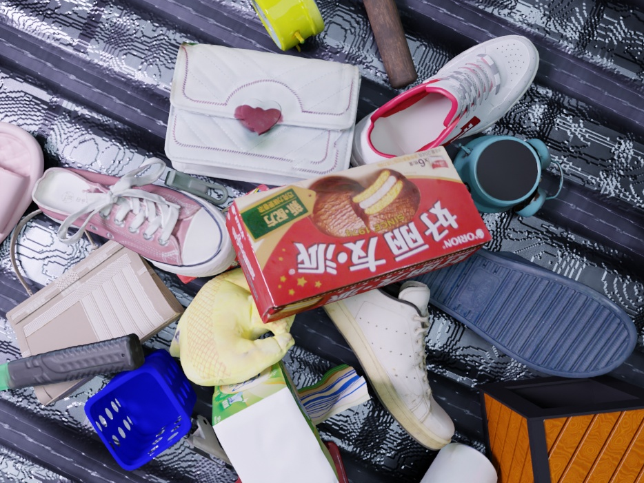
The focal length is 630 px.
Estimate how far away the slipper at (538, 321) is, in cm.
69.4
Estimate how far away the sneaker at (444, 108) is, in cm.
67.9
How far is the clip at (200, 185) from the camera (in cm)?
72.4
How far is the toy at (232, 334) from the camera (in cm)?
66.4
